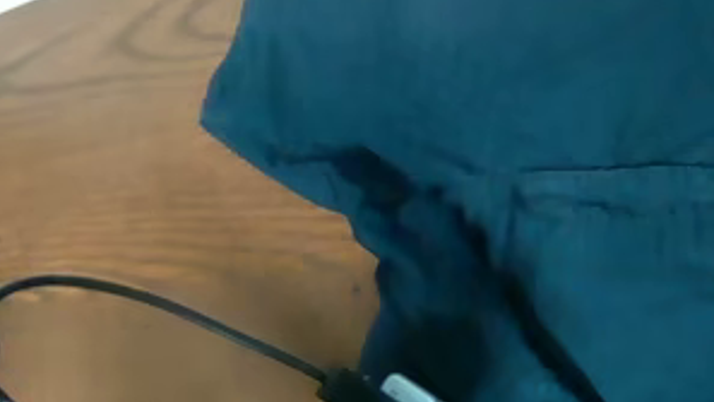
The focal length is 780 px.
Q1. Does the spot at column 20, row 357 fall at a range of less than 1000 millimeters from the camera?
A1. Yes

Q2. Which has the larger distance to the camera, the spot at column 462, row 263 or the spot at column 109, row 157?
A2. Measured from the camera, the farther of the spot at column 462, row 263 and the spot at column 109, row 157 is the spot at column 109, row 157.

Q3. how far away is the spot at column 280, row 362 from the camera in this shot
A3. In this image, the depth of the spot at column 280, row 362 is roughly 587 millimeters.

